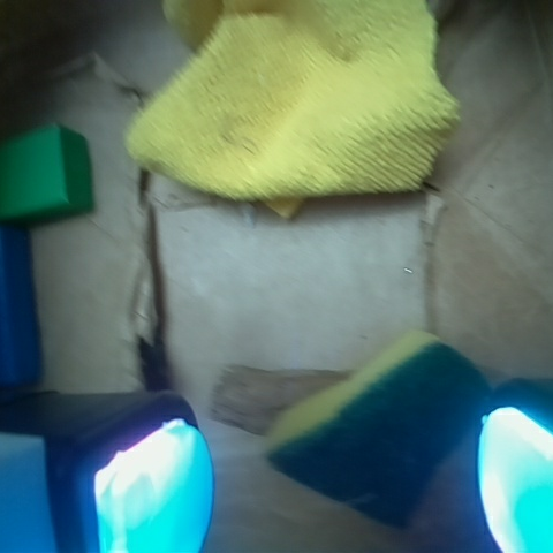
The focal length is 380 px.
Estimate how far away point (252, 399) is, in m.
0.14
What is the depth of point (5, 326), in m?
0.14
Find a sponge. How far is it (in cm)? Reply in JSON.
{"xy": [366, 442], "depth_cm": 10.2}
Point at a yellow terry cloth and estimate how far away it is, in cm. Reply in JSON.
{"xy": [303, 98], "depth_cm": 12.1}
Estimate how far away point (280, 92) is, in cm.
11.9
